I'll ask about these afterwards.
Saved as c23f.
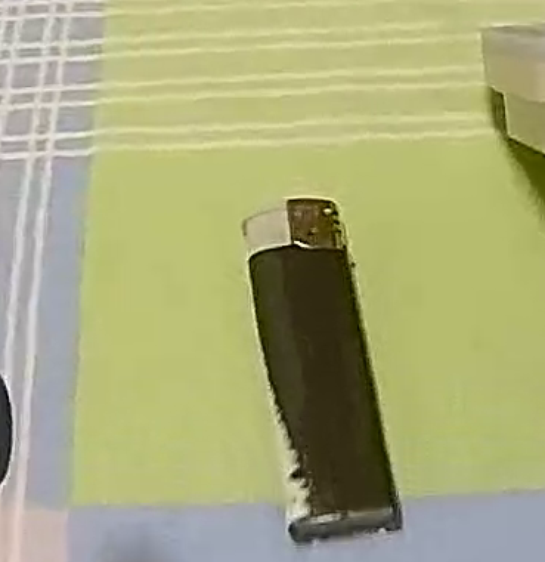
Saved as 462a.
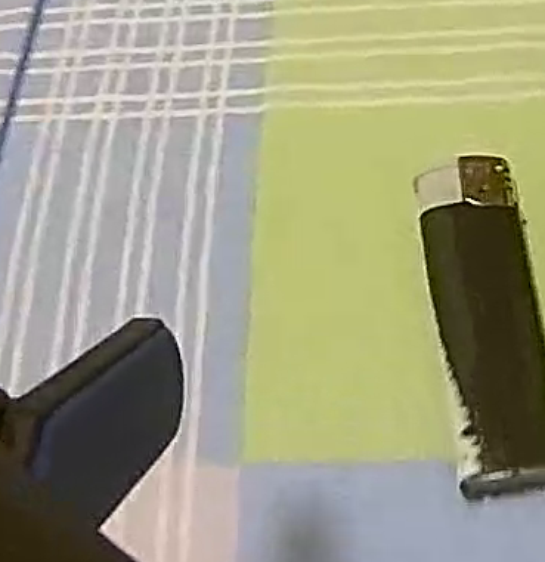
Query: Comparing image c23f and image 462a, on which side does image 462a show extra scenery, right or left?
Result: Left.
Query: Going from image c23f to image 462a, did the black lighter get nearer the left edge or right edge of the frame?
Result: Right edge.
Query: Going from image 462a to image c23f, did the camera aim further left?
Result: No.
